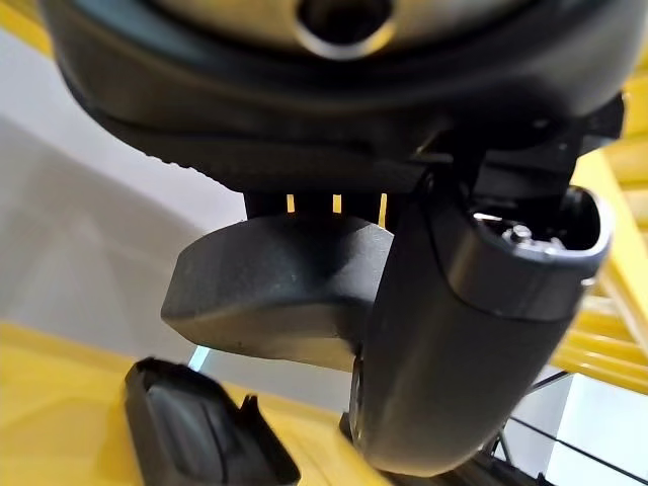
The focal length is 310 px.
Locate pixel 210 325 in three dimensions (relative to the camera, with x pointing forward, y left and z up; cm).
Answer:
(10.8, 4.6, -2.4)

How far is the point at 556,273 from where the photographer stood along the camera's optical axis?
0.055 metres

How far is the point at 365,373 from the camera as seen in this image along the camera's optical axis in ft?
0.293

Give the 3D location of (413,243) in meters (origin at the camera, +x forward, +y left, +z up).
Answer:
(0.067, -0.016, 0.003)

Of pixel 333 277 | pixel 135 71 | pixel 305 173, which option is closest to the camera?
pixel 135 71

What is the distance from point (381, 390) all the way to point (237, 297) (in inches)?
2.13

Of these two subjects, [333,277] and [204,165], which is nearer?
[204,165]

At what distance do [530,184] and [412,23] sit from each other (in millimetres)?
36

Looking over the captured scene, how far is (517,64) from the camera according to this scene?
0.043 metres

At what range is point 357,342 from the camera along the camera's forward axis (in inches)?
3.96

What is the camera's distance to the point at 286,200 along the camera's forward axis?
11.8 cm

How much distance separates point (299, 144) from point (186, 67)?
0.020 meters

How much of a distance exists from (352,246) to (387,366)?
4.1cm

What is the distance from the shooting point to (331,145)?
0.054 metres

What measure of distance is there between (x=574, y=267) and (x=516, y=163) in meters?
0.021

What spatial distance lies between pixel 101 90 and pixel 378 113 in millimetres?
46

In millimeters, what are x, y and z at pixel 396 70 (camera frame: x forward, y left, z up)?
(46, -9, 28)

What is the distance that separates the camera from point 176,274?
125 millimetres

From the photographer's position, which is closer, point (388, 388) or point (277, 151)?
point (277, 151)

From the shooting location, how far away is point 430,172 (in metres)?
0.063

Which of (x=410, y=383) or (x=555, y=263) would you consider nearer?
(x=555, y=263)

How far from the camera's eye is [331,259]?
0.101 meters

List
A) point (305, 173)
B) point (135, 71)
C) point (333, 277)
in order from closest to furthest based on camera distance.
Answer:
1. point (135, 71)
2. point (305, 173)
3. point (333, 277)
